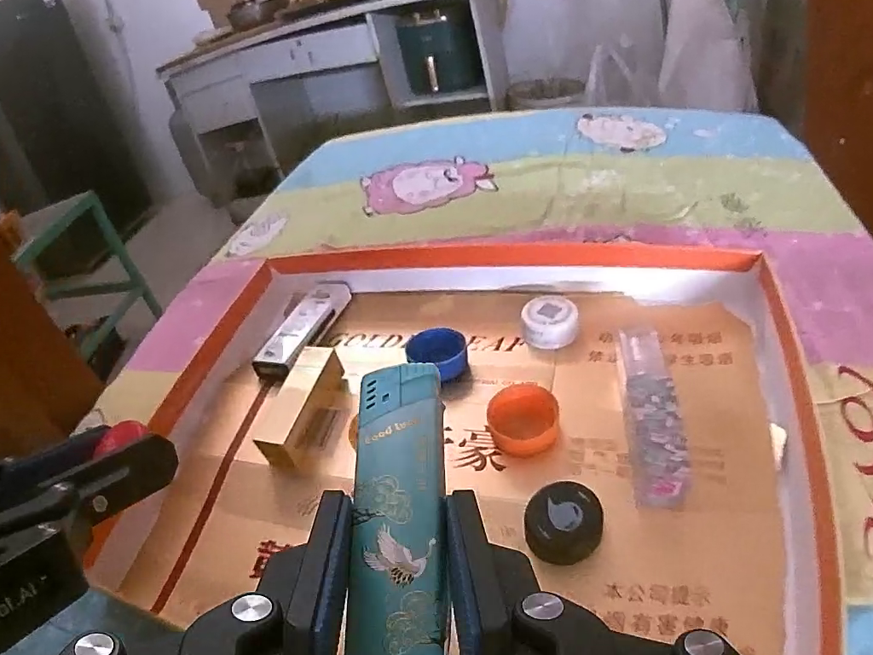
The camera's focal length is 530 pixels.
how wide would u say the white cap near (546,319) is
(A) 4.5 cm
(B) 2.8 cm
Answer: B
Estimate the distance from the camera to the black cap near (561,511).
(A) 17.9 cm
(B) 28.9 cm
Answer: A
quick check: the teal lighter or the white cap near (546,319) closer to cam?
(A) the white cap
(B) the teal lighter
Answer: B
